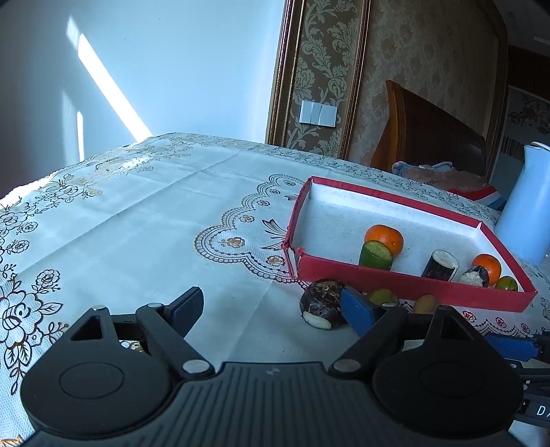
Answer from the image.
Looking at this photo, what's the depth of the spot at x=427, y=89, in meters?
~1.220 m.
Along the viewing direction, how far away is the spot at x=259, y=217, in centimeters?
~31.2 cm.
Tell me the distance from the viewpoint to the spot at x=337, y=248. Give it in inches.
~10.7 in.
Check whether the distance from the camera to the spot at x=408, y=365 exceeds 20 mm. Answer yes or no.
Yes.
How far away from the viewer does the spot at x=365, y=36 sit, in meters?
~0.836 m.
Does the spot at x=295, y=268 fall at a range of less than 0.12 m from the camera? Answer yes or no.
No.
